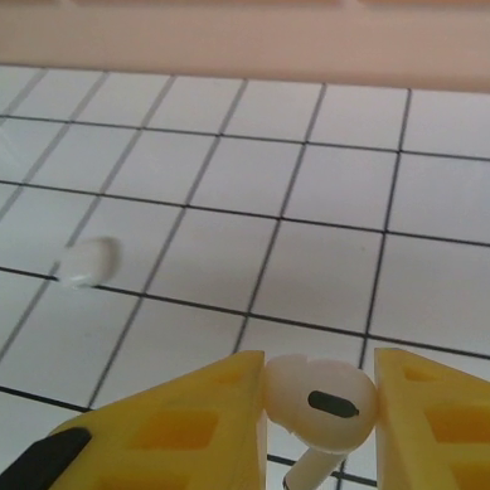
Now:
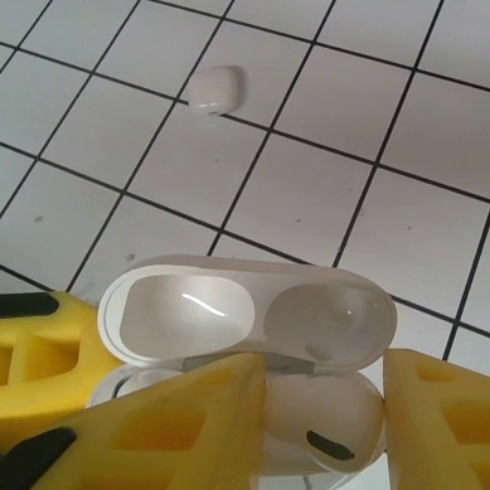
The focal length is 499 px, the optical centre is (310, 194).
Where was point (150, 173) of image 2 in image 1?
[15, 358]
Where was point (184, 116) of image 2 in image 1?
[56, 293]
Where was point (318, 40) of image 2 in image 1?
[190, 204]
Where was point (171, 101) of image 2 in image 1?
[43, 279]
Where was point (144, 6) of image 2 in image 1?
[25, 193]
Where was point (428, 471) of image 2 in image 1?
on the gripper
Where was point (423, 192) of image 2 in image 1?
[296, 336]
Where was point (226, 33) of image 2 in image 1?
[102, 208]
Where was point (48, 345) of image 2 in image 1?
out of view
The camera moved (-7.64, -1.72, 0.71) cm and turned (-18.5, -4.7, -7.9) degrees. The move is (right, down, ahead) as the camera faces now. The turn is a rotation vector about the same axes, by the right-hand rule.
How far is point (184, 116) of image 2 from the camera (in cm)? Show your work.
Same point in image 1: (56, 293)
Lens distortion: small
Without the rotation = (56, 293) rotated by (18.5, 4.7, 7.9) degrees = (106, 98)
Parallax in x = 106 - 184 = -78 px
Pixels from centre = 106 - 310 = -204 px
Depth = (focal length × move right - pixels from centre × move ahead) / parallax = (499 × (-7.64) - (-204) × 0.71) / (-78) = (-3812.36 - (-144.84)) / (-78) = -3667.52 / (-78) = 47.0 cm
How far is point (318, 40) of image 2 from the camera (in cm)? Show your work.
Same point in image 1: (190, 204)
Lens distortion: small
Without the rotation = (190, 204) rotated by (18.5, 4.7, 7.9) degrees = (239, 25)
Parallax in x = 239 - 318 = -79 px
Pixels from centre = 239 - 310 = -71 px
Depth = (focal length × move right - pixels from centre × move ahead) / parallax = (499 × (-7.64) - (-71) × 0.71) / (-79) = (-3812.36 - (-50.41)) / (-79) = -3761.95 / (-79) = 47.6 cm
